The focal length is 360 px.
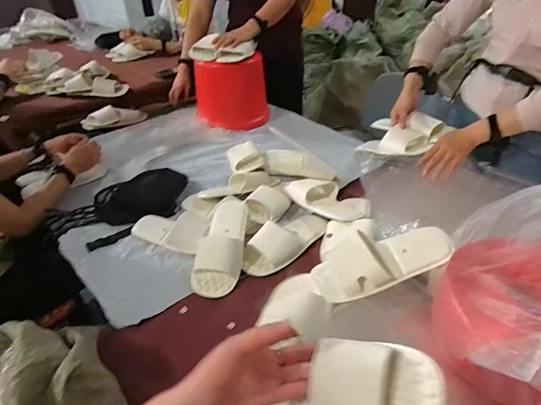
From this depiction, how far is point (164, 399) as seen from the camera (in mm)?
340

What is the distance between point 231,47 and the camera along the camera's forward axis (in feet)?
4.459

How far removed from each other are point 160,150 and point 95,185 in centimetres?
25.3

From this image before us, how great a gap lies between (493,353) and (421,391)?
0.703 ft

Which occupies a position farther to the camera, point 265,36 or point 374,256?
point 265,36

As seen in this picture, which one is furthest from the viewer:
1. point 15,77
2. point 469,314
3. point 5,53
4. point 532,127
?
point 5,53

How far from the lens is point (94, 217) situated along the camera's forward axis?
3.107 feet

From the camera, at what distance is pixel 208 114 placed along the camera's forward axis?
4.775ft

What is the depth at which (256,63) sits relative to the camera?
141.1cm

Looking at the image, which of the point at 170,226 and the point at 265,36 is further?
the point at 265,36

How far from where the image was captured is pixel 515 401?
51.7 cm

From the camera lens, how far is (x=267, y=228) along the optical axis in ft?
2.804

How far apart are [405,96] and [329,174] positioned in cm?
35.6

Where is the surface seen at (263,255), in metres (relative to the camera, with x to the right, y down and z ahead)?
(-0.016, 0.121, 0.827)

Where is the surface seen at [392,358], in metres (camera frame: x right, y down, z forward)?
(0.126, 0.160, 0.371)

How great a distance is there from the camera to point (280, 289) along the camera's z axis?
51.3cm

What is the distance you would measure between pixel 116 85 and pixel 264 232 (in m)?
1.038

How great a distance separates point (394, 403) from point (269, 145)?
105.1cm

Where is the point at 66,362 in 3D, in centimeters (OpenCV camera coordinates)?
(-27.5, 21.6, 48.6)

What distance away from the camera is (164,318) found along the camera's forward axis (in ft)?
2.330

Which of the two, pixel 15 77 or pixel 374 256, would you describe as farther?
pixel 15 77

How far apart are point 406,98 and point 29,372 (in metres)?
1.143

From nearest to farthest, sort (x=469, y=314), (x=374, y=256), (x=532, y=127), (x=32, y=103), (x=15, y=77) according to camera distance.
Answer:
(x=469, y=314), (x=374, y=256), (x=532, y=127), (x=32, y=103), (x=15, y=77)
